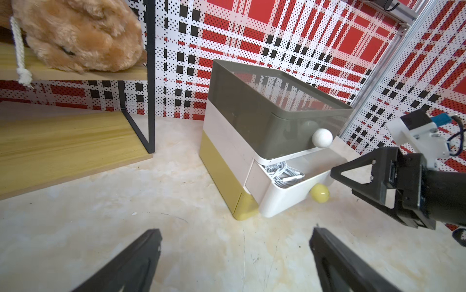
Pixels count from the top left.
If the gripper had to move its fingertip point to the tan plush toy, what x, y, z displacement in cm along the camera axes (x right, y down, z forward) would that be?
-16.7, -16.3, 8.4
